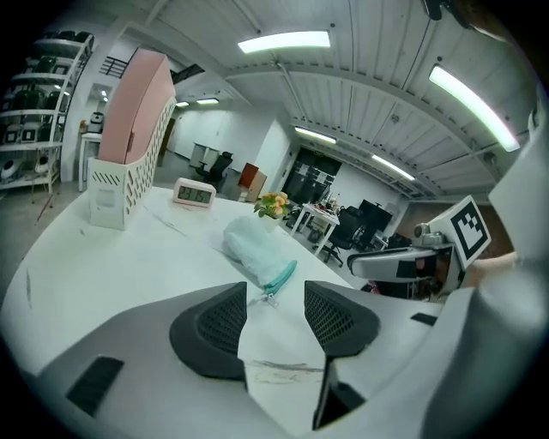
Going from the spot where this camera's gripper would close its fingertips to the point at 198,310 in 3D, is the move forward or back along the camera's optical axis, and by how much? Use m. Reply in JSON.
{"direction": "back", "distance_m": 0.053}

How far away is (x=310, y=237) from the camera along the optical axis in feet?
9.264

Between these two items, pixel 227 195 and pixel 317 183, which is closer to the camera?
pixel 227 195

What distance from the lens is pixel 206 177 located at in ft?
9.182

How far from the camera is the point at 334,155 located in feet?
13.096

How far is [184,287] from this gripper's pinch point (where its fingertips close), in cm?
15.7

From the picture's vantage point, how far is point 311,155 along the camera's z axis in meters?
4.328

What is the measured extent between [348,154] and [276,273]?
4.543 m

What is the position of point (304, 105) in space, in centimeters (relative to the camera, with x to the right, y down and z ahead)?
(70.9, -271.4, 243.8)

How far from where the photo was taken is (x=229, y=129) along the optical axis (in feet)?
10.678

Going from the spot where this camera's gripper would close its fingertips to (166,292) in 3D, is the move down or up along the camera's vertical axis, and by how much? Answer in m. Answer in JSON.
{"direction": "down", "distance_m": 0.049}

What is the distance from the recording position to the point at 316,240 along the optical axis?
2.796 meters

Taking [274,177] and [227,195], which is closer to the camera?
[227,195]

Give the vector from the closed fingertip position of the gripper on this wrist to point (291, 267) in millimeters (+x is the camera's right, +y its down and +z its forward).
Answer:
(30, 61, 182)

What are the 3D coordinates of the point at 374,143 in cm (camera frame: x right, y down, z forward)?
(249.5, -190.5, 250.4)

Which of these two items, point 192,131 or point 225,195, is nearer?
point 225,195

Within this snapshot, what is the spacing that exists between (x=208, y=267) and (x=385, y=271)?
270mm

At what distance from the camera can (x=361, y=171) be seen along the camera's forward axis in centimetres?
391.1

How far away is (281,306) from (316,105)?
3527 mm

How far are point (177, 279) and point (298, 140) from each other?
507.0cm

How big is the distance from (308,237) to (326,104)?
2.971 m

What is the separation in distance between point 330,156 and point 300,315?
4957 mm

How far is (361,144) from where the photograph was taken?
2.708 metres

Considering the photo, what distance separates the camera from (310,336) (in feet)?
0.529

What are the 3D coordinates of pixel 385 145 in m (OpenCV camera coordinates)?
(2.657, -1.784, 2.295)
